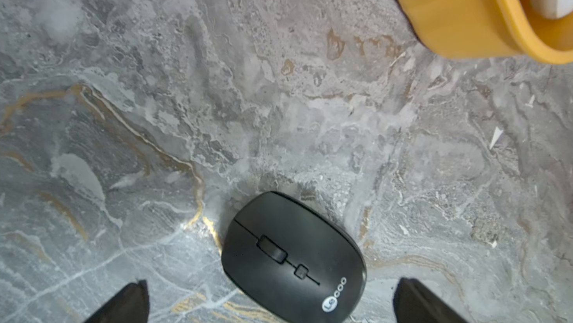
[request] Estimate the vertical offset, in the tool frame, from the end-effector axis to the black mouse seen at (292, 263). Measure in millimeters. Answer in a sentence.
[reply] The TCP, moving up or down in the gripper frame to center on the black mouse seen at (292, 263), needs to go 30 millimeters down.
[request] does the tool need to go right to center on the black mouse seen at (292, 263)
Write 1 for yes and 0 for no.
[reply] 1
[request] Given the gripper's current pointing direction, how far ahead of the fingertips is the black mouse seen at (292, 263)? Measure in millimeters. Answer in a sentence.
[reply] The forward distance from the fingertips along the gripper's axis to the black mouse seen at (292, 263) is 35 millimeters.
